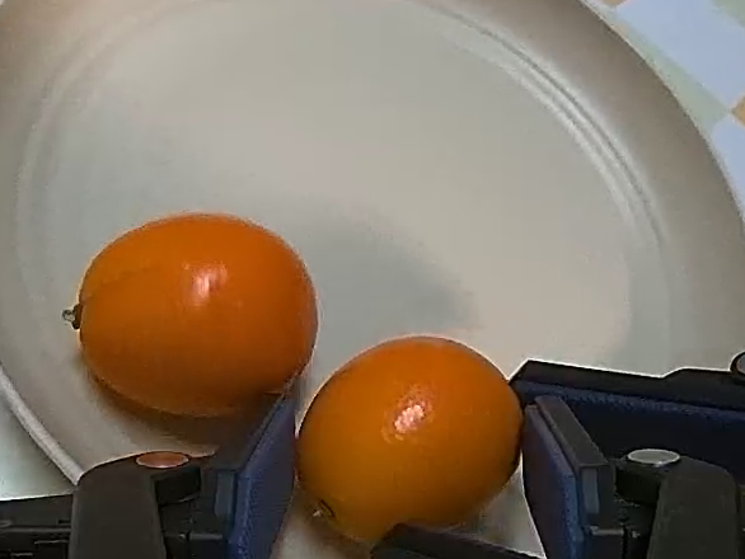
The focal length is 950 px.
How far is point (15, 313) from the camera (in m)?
0.168
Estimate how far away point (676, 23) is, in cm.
34.2
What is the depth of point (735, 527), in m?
0.087
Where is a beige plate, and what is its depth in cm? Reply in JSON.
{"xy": [359, 76], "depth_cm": 24.9}
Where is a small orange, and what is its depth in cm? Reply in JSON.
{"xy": [196, 318], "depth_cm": 15.8}
